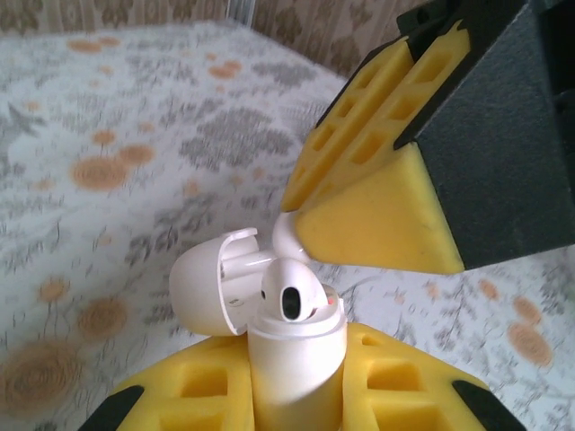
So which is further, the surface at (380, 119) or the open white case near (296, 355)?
surface at (380, 119)
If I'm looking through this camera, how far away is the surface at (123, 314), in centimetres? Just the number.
22.2
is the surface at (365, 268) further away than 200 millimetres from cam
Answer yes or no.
yes
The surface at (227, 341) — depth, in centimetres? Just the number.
7.6
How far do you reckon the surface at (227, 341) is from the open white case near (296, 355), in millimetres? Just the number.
20
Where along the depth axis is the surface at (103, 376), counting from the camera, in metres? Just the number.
0.194
